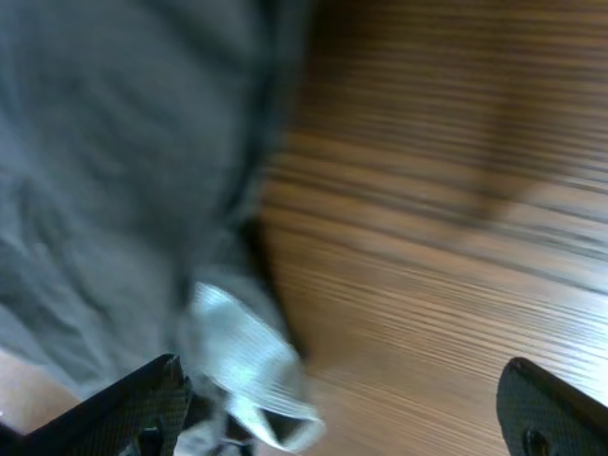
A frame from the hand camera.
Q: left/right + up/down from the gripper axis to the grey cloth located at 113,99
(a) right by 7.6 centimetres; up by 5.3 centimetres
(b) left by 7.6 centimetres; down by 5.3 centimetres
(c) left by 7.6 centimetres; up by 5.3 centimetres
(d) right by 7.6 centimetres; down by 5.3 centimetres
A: c
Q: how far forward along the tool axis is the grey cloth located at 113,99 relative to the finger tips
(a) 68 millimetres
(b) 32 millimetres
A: a
